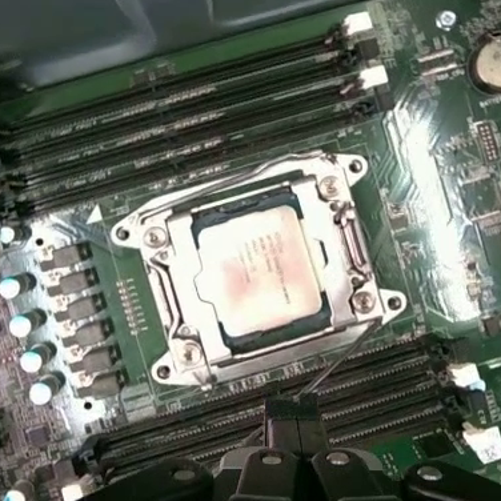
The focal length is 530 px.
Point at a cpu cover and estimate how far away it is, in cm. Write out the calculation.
Pixel: (340, 237)
Opposite edges: (156, 301), (364, 237)
Span in pixels = sqrt((364 - 156)^2 + (301 - 237)^2) = 218 px
Physical span: about 8.3 cm
Distance from the camera = focal length * physical span / span in pixels = 530 * 8.3 / 218 = 20.2 cm
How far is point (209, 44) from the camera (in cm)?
20.7
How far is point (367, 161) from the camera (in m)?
0.209
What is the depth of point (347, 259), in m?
0.202
